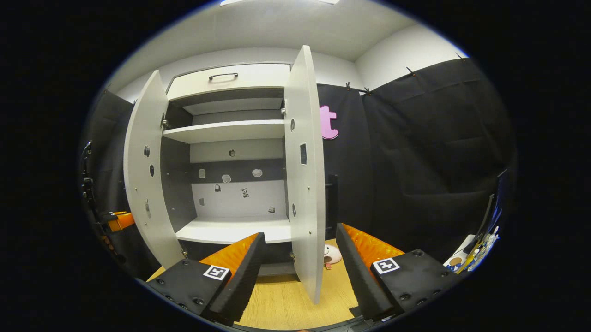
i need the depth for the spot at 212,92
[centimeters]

39.9 centimeters

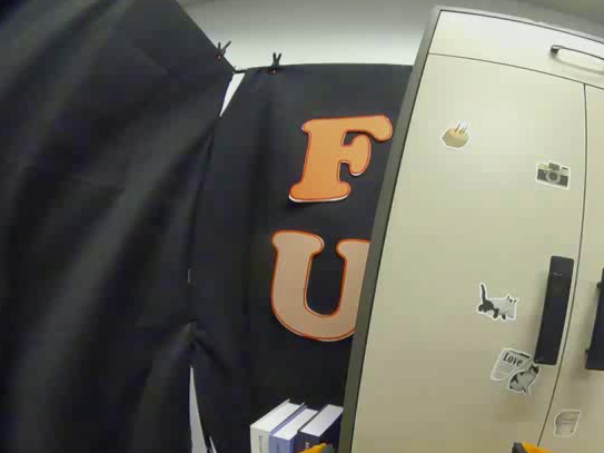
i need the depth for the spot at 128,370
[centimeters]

83.0 centimeters

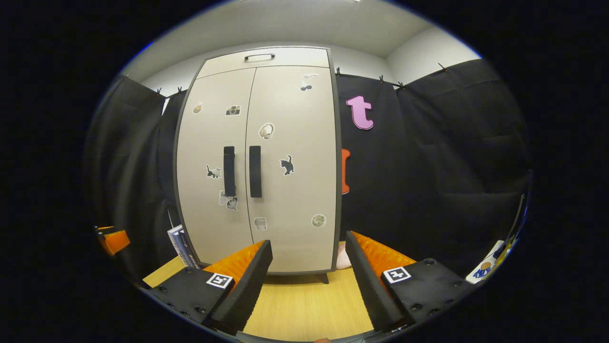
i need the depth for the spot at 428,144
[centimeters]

72.5 centimeters

